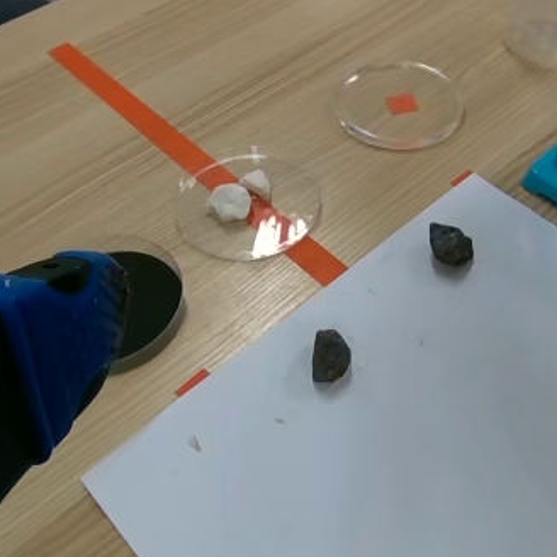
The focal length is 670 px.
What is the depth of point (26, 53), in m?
0.525
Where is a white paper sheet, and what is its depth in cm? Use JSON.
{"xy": [462, 510], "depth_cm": 30.5}
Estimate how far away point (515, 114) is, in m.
0.473
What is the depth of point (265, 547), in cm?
29.6
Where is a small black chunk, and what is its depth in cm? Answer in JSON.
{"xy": [331, 362], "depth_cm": 34.1}
